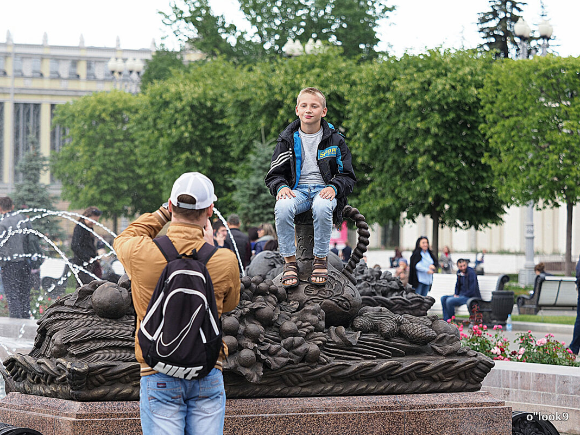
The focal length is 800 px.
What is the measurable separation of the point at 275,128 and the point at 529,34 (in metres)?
9.88

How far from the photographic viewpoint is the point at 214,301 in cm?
367

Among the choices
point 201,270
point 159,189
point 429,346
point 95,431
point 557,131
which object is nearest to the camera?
point 201,270

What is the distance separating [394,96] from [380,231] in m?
29.4

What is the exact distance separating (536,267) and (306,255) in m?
17.7

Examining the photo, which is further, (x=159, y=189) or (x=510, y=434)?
(x=159, y=189)

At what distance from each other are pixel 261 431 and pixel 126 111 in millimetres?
41552

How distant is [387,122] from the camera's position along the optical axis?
2837 centimetres

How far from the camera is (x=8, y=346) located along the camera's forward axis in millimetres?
9870

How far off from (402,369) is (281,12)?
3630 centimetres

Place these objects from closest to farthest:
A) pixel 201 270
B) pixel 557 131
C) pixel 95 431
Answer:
pixel 201 270 → pixel 95 431 → pixel 557 131

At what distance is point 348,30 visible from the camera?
39623 mm

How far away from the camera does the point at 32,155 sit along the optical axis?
49011 millimetres

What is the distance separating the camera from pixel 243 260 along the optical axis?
12938mm

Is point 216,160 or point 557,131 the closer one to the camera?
point 557,131

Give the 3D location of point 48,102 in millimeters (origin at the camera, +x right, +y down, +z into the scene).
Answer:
(-23558, -11211, 78016)

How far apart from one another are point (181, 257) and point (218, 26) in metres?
40.4

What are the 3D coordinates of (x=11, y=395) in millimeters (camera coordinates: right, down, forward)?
(-1950, 1244, 5615)

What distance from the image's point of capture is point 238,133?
107 feet

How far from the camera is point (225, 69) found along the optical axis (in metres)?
36.2

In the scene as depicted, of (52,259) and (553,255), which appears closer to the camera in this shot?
(52,259)

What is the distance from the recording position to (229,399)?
18.0 ft

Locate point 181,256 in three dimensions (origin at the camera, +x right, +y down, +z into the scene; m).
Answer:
(-0.50, 0.18, 3.66)
